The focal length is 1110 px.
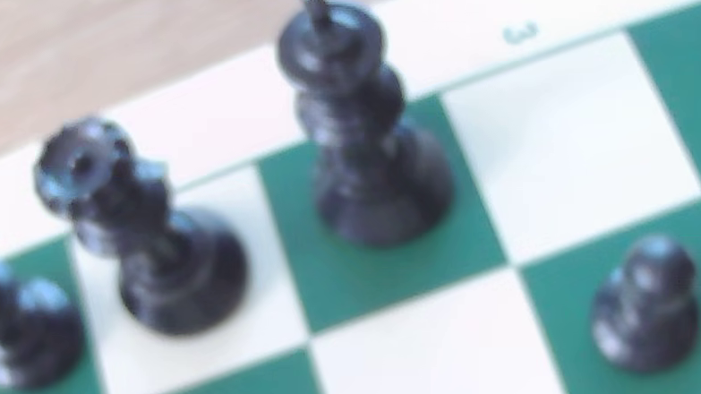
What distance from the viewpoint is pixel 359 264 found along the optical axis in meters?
0.195

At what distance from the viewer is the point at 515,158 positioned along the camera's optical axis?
198mm

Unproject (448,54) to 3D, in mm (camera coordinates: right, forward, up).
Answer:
(19, 209, 27)

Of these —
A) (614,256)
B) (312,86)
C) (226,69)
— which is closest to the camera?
(312,86)

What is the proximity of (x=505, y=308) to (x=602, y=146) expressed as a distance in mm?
35

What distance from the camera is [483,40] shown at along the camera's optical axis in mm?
209

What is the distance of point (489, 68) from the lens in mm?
206

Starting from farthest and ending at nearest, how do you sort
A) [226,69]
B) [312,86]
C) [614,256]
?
[226,69]
[614,256]
[312,86]

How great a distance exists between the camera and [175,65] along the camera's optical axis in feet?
0.723

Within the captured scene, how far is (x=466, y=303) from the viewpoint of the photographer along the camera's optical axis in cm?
18.9

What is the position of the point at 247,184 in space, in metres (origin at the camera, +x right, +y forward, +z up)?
(-0.019, 0.205, 0.002)

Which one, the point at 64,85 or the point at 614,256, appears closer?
the point at 614,256

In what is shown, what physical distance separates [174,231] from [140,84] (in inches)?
1.89

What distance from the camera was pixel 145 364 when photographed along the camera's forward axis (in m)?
0.194

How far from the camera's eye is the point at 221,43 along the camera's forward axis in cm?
22.0

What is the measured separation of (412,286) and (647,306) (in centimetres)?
4.7

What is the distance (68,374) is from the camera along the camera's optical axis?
0.196 meters

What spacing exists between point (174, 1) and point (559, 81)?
0.082 m

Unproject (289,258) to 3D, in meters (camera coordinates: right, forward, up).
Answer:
(-0.011, 0.198, -0.011)

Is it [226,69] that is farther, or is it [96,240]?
[226,69]

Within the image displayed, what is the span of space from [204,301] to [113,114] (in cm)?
4.9

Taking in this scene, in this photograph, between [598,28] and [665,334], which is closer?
[665,334]

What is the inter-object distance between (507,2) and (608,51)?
2.2cm
